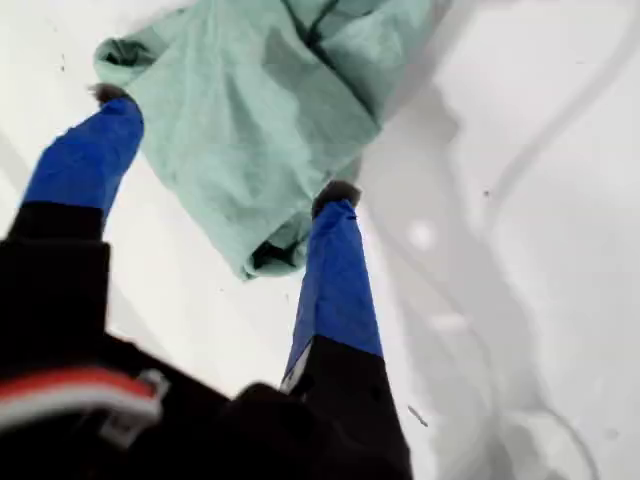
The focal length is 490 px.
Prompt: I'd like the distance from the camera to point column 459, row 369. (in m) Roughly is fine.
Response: 0.29

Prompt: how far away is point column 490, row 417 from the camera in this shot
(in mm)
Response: 294

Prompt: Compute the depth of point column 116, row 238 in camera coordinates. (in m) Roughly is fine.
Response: 0.42

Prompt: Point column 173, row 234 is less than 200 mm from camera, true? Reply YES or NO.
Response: NO

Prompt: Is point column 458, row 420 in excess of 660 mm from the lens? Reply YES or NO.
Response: NO

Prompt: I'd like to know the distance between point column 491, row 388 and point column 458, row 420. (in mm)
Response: 36

